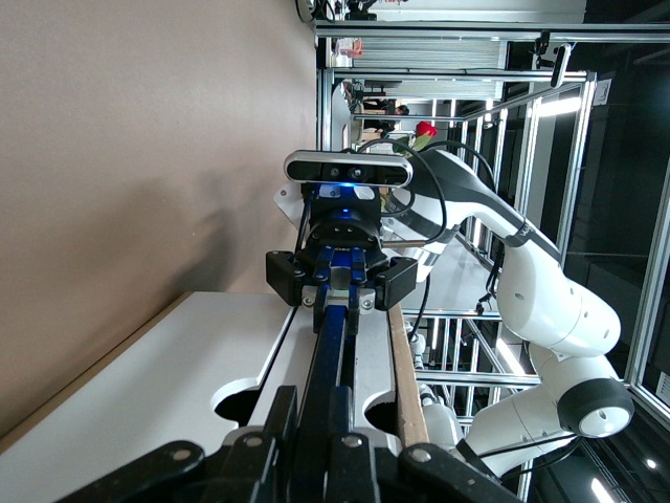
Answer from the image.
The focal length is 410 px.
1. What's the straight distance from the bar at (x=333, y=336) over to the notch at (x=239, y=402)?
2.8 inches or so.
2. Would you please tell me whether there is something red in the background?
Yes, there is.
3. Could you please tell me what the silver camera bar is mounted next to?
A black gripper on the robot arm.
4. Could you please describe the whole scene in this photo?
The view appears turned on its side and shows a white robot arm with dark joint covers, with a black gripper and a silver camera bar mounted at its end. More black gripper parts reach in from the bottom edge, near white panels with rounded cutouts and a plain beige surface on the left. Metal frames, bright lights and a dark ceiling area fill the background.
